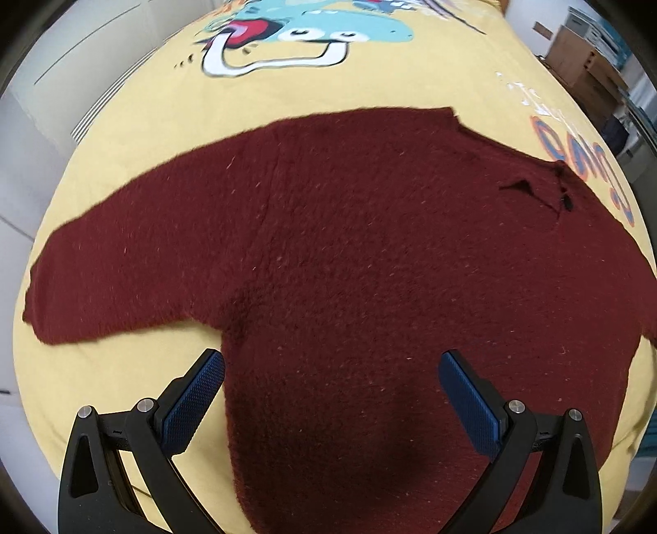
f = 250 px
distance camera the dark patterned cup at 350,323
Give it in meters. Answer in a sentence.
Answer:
I don't see any dark patterned cup in this image.
